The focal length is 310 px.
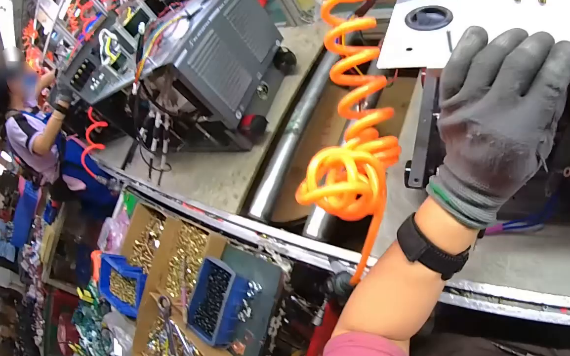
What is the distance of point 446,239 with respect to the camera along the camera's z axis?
21.4 cm

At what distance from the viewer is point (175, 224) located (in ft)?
2.105

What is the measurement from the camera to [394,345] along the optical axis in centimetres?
24.4

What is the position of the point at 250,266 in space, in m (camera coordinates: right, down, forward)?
(-0.068, 0.155, 0.527)

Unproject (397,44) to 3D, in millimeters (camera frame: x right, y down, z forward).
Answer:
(82, -106, 210)

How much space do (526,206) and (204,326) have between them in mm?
567

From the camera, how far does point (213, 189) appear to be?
714mm

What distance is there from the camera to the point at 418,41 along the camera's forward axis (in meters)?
0.203

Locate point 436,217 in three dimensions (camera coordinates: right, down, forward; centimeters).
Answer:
(12.1, 3.3, 22.2)

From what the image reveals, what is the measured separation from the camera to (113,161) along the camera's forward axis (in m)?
1.218

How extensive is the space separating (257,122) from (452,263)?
50.9cm

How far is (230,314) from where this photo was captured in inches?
18.81

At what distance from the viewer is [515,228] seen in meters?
0.332

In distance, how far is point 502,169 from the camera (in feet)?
0.521
